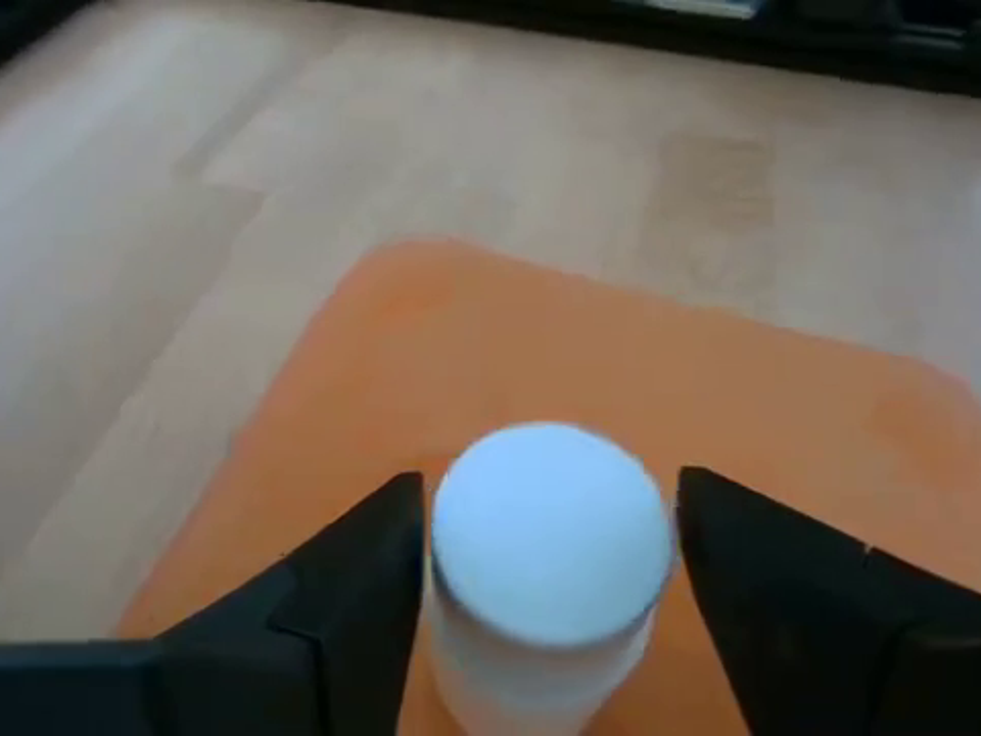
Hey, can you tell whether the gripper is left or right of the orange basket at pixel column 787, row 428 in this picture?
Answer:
left
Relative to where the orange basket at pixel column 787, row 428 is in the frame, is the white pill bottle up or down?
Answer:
down
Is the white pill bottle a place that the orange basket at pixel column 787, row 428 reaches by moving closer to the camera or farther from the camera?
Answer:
closer
